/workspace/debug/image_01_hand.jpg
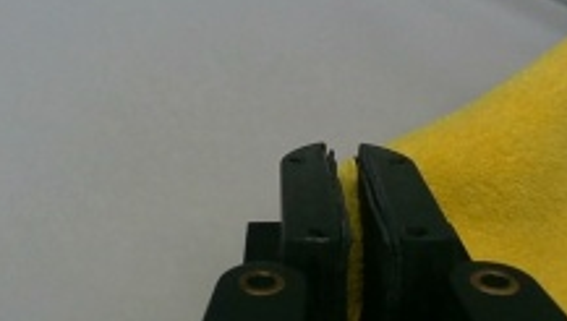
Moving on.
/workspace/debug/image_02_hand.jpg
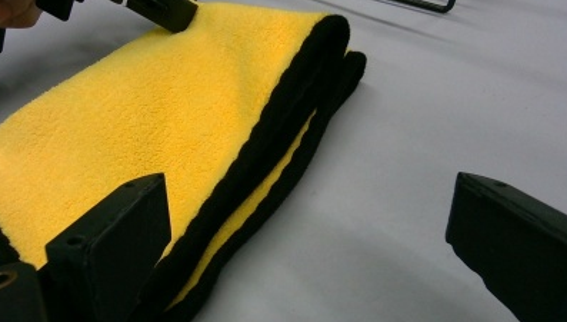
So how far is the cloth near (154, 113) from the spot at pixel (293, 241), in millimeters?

About 97 millimeters

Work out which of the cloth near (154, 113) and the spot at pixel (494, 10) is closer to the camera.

The cloth near (154, 113)

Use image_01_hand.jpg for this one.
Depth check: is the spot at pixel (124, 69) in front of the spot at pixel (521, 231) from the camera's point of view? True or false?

False

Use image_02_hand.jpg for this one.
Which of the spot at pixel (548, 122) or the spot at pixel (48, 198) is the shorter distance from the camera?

The spot at pixel (48, 198)

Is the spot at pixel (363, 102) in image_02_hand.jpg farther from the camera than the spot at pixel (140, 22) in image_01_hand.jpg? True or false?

False

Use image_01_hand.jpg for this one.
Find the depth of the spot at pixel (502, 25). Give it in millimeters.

About 215 millimeters

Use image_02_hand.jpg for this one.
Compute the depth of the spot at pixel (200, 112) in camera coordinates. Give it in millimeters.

About 161 millimeters

